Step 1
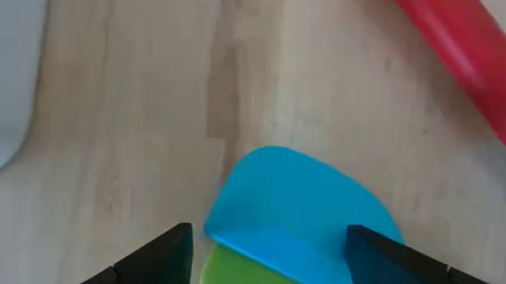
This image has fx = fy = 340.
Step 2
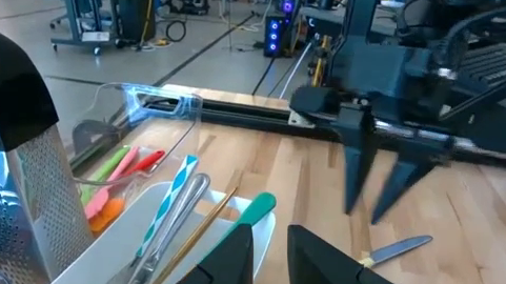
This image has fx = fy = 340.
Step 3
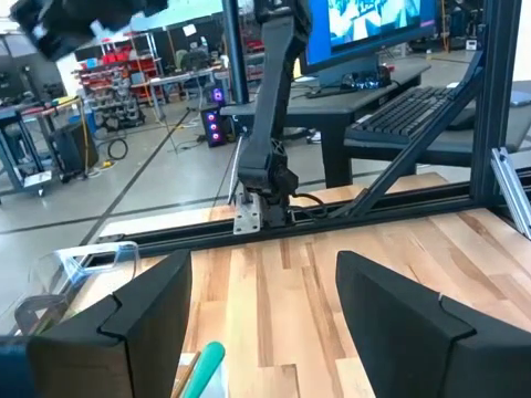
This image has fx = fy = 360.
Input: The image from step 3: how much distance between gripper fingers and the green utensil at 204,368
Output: Roughly 24.9 cm.
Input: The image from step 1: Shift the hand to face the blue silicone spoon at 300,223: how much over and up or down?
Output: Right by 0.9 cm, up by 0.5 cm.
